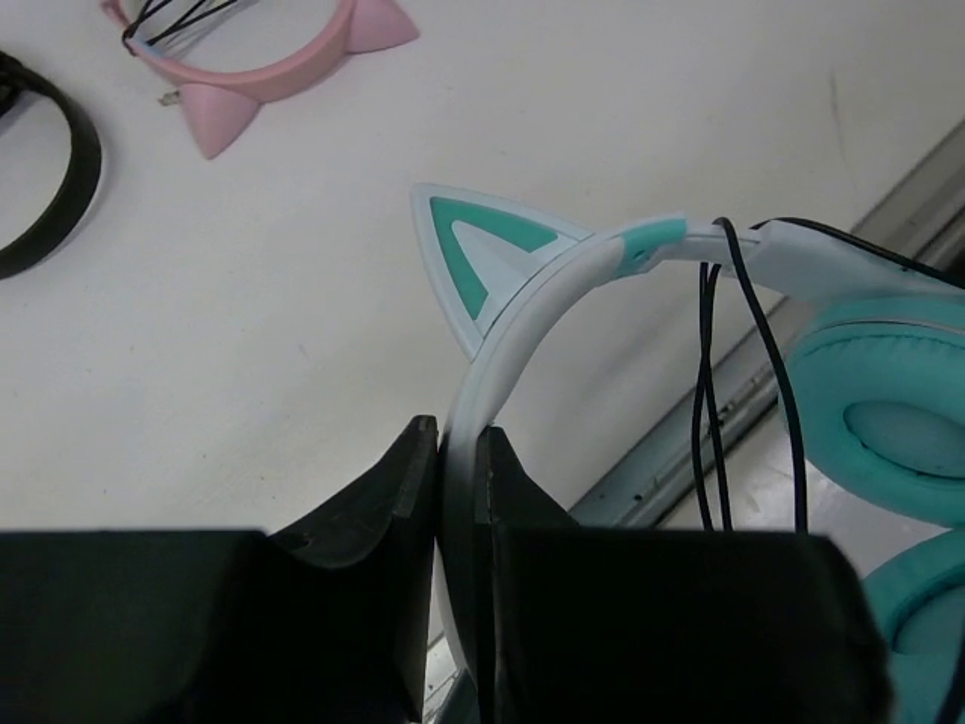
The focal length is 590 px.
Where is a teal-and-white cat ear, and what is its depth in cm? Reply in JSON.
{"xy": [487, 245], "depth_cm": 15.9}
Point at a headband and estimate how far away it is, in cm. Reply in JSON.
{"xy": [219, 101], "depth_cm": 38.6}
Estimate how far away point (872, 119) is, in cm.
39.5
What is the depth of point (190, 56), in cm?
41.5
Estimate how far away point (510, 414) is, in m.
0.364
